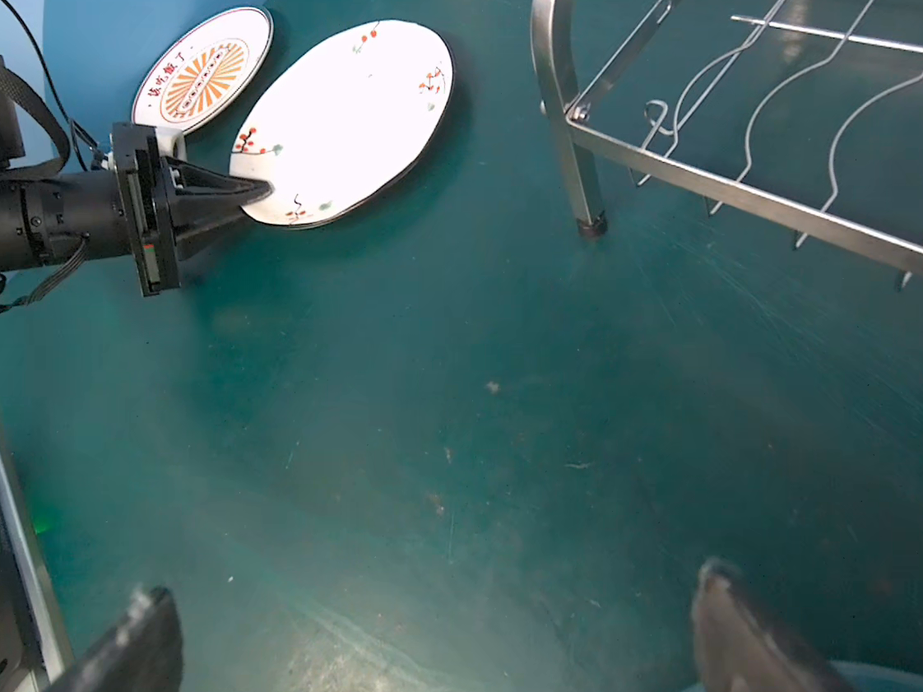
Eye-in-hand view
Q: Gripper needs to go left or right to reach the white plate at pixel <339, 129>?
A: Left.
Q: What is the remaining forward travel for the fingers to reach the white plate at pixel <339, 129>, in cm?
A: About 39.2 centimeters.
